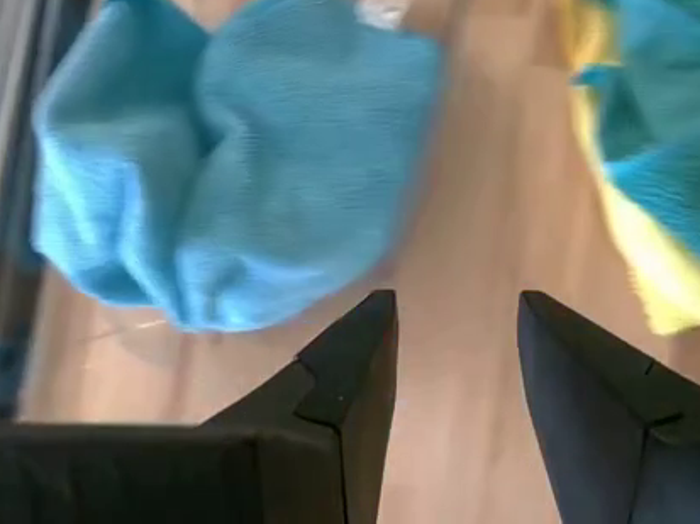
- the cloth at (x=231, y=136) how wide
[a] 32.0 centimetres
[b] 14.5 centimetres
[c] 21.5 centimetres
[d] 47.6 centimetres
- b
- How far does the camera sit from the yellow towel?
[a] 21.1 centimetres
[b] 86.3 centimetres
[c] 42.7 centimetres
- a
